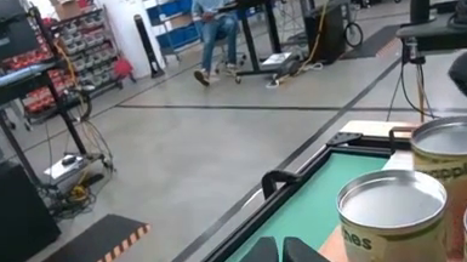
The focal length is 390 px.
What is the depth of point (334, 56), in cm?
476.5
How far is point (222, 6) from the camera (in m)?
4.55
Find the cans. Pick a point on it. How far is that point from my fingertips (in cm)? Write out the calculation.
Where the fingertips would meet: at (280, 254), depth: about 11.0 cm
Cans: at (393, 226), depth: about 22.8 cm
Ahead = object depth - fingertip depth = 22.8 - 11.0 = 11.8 cm
Right of the fingertips: about 7.7 cm
Down from the fingertips: about 0.4 cm
Distance = sqrt(ahead^2 + right^2 + down^2) = sqrt(11.8^2 + 7.7^2 + 0.4^2) = 14.1 cm
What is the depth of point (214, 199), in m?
2.65
